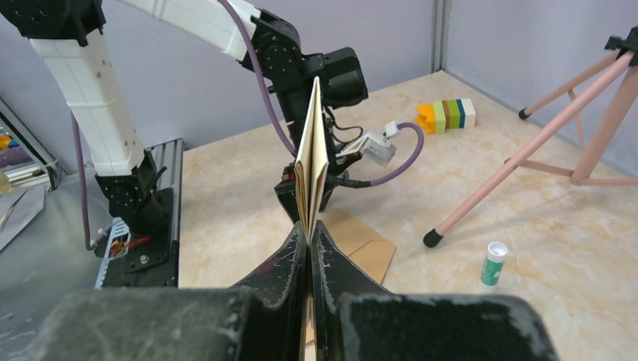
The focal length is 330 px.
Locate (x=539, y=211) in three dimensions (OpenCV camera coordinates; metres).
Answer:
(0.327, 0.043, 0.477)

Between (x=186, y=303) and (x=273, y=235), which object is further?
(x=273, y=235)

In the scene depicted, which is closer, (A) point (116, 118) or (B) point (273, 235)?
(A) point (116, 118)

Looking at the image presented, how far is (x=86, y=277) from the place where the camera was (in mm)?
530

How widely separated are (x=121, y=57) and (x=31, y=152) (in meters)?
0.302

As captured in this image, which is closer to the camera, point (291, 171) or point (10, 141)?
point (291, 171)

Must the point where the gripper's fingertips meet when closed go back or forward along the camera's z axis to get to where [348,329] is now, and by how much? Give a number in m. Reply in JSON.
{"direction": "back", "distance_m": 0.117}

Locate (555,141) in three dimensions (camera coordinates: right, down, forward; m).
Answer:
(0.433, -0.076, 0.589)

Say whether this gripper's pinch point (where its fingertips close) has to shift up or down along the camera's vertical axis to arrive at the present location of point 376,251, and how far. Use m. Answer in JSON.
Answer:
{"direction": "down", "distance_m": 0.080}

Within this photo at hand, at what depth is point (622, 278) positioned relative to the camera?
0.385 metres

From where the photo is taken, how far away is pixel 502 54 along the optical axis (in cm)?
69.5

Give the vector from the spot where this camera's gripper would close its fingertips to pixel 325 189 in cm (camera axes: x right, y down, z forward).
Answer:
(1.2, -1.1, 27.5)

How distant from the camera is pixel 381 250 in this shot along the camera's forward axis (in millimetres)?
473

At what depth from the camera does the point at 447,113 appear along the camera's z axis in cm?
65.3

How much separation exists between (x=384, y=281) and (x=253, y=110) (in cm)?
58.4

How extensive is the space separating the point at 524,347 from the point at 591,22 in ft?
2.271

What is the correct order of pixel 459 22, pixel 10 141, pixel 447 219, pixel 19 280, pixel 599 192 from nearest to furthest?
pixel 447 219 → pixel 599 192 → pixel 19 280 → pixel 459 22 → pixel 10 141

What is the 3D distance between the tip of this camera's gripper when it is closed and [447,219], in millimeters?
346

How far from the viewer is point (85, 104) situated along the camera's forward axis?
1.373 feet

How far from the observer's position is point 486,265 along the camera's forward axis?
0.371 meters

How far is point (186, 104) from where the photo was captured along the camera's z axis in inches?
31.05

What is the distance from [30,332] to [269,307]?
0.624 metres

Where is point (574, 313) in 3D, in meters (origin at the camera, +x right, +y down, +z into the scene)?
(0.290, 0.149, 0.366)

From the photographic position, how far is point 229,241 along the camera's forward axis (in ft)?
1.772

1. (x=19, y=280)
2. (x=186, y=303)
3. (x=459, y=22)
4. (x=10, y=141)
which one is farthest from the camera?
(x=10, y=141)

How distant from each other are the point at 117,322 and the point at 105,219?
0.733 m

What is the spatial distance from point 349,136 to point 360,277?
64.3cm
